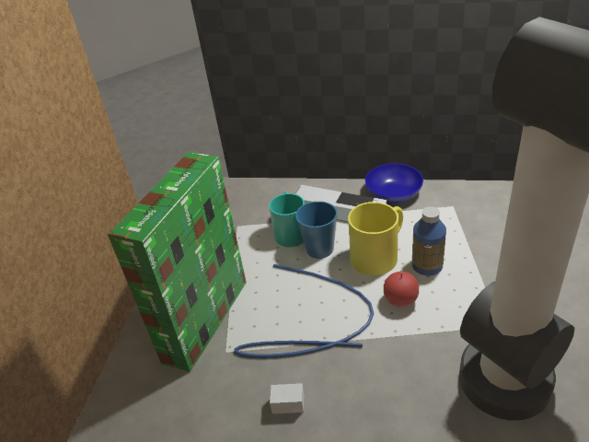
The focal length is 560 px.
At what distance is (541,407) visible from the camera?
2.522 feet

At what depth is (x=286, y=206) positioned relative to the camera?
3.716ft

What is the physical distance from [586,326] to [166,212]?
0.688 metres

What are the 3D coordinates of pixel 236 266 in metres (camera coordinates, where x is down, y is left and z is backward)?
(0.081, 0.103, -0.996)

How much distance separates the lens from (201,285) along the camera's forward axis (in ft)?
2.924

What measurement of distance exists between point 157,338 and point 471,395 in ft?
1.570

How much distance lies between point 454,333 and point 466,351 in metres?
0.072

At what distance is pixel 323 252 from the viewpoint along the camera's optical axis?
1067mm

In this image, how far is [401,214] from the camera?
105.1 cm

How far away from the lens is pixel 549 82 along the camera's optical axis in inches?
19.32

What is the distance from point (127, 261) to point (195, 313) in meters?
0.163

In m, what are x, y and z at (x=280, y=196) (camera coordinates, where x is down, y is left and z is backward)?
(-0.048, 0.028, -1.113)

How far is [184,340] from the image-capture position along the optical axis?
0.872 m

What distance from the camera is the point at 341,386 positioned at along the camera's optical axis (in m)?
0.854

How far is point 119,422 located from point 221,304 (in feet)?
0.780

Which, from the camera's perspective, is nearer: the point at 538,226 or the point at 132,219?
the point at 538,226

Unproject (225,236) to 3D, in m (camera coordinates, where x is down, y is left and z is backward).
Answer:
(0.025, 0.115, -0.938)

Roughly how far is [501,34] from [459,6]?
0.380 ft

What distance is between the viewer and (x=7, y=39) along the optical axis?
96.4 centimetres
